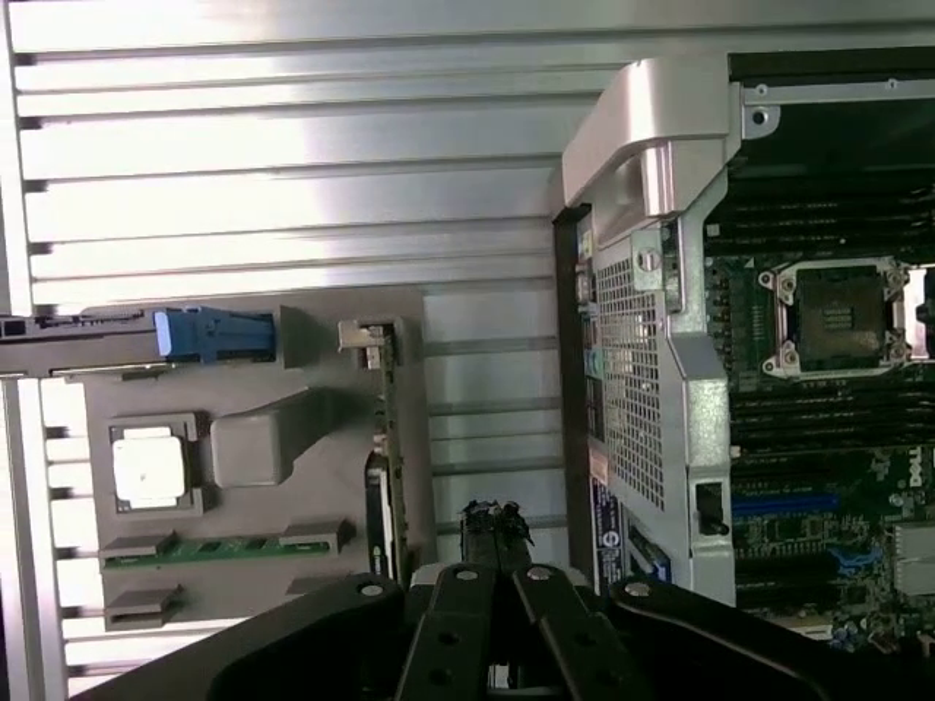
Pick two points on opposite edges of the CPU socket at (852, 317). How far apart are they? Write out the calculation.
Physical size ≈ 8.2 cm
Opposite edges: (776, 321), (903, 316)
Size in pixels = √((903 - 776)² + (321 - 316)²) = 127 px
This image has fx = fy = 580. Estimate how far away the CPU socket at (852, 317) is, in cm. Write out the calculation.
Depth = focal length · physical size / size in pixels = 580 · 8.2 / 127 = 37.4 cm
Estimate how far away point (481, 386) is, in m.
0.378
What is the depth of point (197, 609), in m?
0.368
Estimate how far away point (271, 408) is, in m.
0.252
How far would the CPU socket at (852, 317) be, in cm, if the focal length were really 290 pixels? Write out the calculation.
Depth = focal length · physical size / size in pixels = 290 · 8.2 / 127 = 18.7 cm
